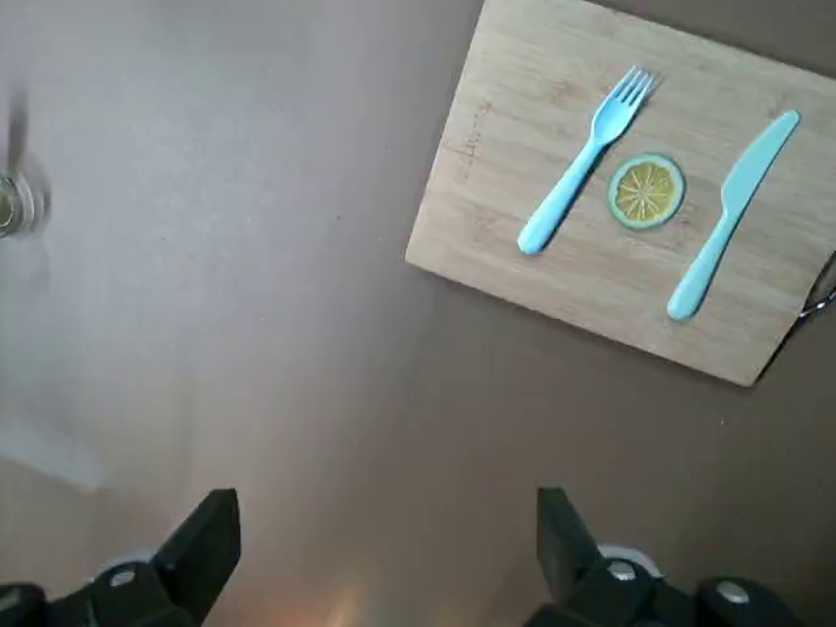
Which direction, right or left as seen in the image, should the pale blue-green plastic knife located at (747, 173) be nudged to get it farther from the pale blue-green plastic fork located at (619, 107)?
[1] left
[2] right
2

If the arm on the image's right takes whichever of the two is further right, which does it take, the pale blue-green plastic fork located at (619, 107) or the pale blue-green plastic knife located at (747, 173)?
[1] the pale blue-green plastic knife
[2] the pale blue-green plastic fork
1

